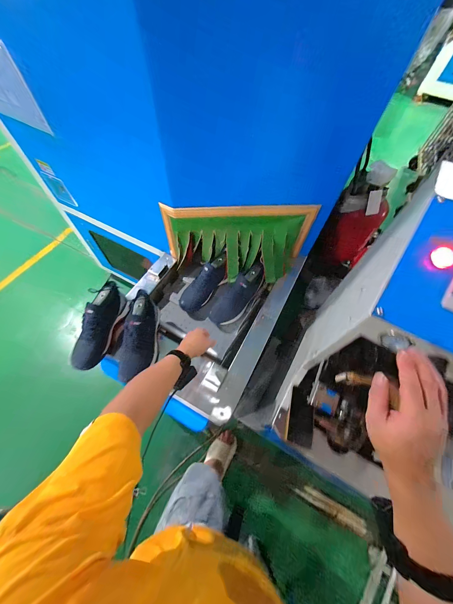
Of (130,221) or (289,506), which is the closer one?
(289,506)

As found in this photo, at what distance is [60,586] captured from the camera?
16.6 centimetres

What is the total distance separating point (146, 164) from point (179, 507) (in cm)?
163.2

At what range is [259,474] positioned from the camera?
1361 millimetres

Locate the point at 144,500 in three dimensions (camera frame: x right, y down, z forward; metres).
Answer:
(-0.439, 1.057, 1.218)

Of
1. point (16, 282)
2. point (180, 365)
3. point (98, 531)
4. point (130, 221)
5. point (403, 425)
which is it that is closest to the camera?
point (98, 531)

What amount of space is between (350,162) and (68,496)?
1.060 meters

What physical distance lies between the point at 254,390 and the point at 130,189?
4.858 feet

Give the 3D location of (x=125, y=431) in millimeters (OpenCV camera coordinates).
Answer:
(-154, 197, 348)

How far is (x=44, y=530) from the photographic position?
0.630ft

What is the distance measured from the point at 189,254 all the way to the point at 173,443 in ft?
3.662

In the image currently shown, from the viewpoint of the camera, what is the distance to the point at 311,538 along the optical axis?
1195 millimetres

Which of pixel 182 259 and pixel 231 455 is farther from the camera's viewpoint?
pixel 231 455

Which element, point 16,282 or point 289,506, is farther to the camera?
point 16,282

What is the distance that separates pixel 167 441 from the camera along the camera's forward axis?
53.56 inches

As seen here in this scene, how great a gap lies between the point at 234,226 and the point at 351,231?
100.2 centimetres

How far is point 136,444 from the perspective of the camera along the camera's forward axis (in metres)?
0.350

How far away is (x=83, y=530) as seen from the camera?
0.693ft

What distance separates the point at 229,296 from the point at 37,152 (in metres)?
1.106

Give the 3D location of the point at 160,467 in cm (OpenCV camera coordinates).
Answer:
(-37.7, 94.5, 130.5)

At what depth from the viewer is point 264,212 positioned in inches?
36.23

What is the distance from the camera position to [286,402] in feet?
2.413

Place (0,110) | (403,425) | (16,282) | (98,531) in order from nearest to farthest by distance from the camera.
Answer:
(98,531) → (403,425) → (0,110) → (16,282)
